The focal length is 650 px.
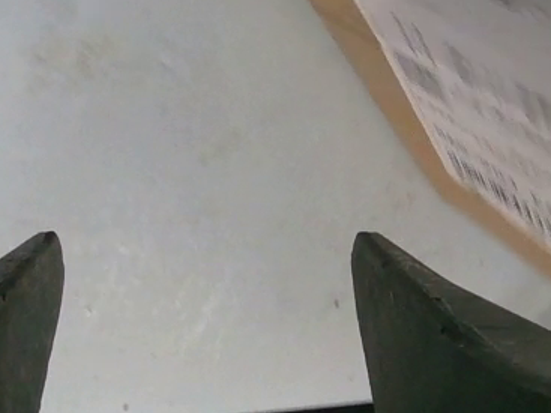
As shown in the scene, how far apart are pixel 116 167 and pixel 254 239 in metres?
0.07

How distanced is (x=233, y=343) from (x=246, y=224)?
0.237ft

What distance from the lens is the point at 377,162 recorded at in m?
0.26

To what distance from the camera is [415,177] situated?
0.28 meters

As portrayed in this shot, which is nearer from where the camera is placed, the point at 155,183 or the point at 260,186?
the point at 155,183

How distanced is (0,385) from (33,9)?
9.4 cm

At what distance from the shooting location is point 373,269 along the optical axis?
13.2 cm

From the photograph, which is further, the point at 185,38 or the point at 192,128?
the point at 192,128

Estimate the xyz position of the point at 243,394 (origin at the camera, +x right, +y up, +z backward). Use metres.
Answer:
(-0.017, -0.093, -0.327)

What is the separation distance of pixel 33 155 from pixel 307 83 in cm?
9.1

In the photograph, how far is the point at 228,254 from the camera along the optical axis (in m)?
0.25

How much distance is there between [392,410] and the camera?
0.400 feet

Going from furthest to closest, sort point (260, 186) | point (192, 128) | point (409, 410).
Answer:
point (260, 186), point (192, 128), point (409, 410)

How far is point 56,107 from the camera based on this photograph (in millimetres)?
174

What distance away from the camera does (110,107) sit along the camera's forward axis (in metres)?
0.18

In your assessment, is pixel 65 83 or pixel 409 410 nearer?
pixel 409 410

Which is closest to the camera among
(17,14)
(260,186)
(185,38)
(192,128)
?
(17,14)

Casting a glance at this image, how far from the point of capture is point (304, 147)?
235 millimetres

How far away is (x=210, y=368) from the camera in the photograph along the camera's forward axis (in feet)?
0.98

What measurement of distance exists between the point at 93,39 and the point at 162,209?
70 mm

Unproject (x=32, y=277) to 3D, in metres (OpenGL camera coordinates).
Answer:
(-0.047, -0.014, -0.121)

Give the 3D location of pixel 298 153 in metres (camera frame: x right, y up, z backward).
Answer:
(0.008, 0.019, -0.235)

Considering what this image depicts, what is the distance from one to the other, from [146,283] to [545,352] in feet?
0.57
